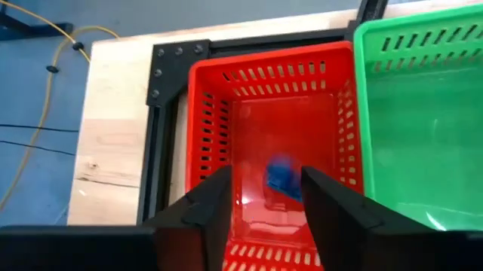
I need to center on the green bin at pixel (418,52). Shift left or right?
For the green bin at pixel (418,52), it's right.
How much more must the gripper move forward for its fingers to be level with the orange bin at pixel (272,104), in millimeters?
Approximately 112 mm.
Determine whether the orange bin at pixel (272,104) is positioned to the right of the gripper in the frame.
yes
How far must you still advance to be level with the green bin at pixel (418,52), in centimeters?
The green bin at pixel (418,52) is 6.8 cm ahead.
